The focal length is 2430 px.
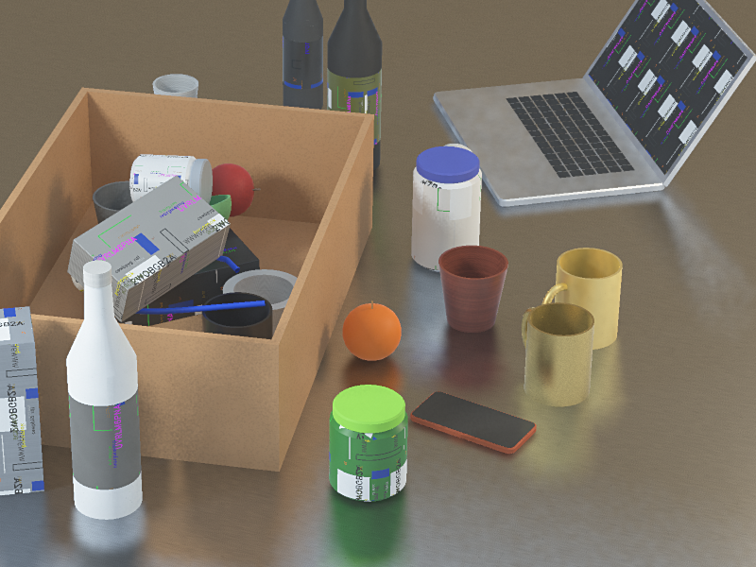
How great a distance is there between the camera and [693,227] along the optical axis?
3.321m

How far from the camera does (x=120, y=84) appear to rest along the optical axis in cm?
368.6

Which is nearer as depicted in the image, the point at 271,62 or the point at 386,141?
the point at 386,141

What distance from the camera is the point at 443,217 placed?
124.20 inches

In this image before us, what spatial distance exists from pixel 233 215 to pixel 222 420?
0.489m

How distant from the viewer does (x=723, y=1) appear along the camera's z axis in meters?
3.999

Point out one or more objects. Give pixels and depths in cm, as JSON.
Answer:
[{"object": "cup", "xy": [472, 286], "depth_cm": 302.3}, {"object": "box", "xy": [152, 245], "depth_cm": 287.1}]

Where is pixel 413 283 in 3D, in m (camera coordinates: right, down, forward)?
(0.046, 0.001, 3.174)

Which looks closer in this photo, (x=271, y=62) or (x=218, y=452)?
(x=218, y=452)

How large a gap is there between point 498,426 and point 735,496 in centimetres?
29.3

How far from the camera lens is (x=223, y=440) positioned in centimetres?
278.6

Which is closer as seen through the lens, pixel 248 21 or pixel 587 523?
pixel 587 523

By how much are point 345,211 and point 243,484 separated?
452 mm

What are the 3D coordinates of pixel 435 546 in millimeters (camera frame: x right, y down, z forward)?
(63, 289, 2672)

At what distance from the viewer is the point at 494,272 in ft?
10.126

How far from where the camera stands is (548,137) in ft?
11.560

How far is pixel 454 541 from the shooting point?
268.0 centimetres

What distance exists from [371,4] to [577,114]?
526 mm
